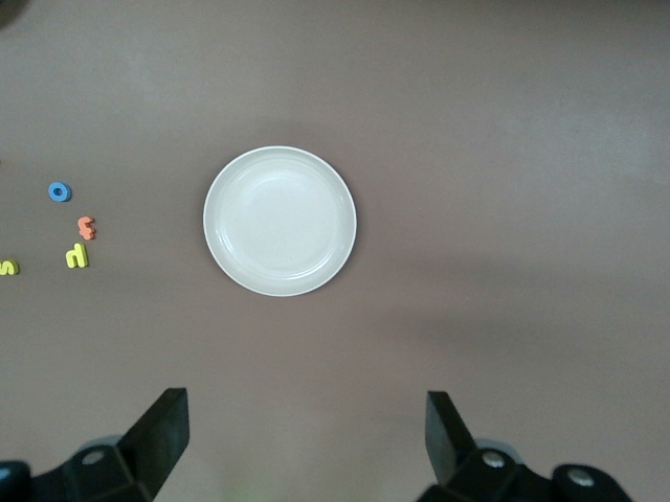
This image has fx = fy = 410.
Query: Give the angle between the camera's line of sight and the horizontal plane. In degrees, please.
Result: 77
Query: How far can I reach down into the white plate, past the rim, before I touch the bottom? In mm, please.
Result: 15
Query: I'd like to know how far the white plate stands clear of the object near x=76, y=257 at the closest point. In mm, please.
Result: 176
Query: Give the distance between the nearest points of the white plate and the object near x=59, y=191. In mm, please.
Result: 184
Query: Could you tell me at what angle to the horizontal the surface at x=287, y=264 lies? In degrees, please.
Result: 1
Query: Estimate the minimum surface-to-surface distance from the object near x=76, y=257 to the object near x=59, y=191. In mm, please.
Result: 58
